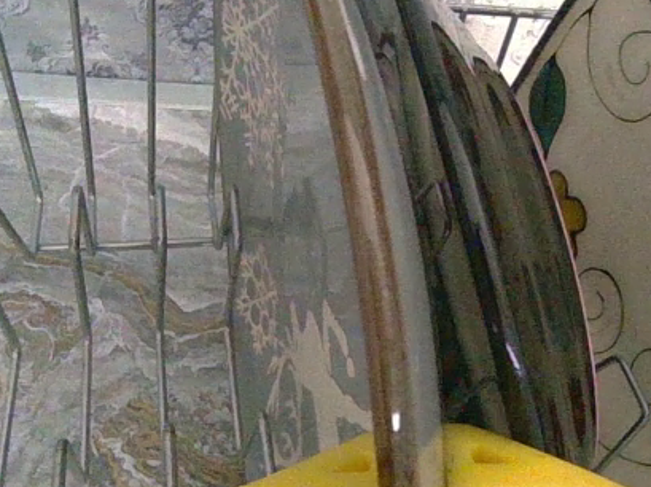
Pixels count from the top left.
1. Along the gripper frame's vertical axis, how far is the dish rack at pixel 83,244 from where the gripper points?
down 5.5 centimetres
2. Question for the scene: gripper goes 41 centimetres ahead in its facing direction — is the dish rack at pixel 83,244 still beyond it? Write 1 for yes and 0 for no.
0
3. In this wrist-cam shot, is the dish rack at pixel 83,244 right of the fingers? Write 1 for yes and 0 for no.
0
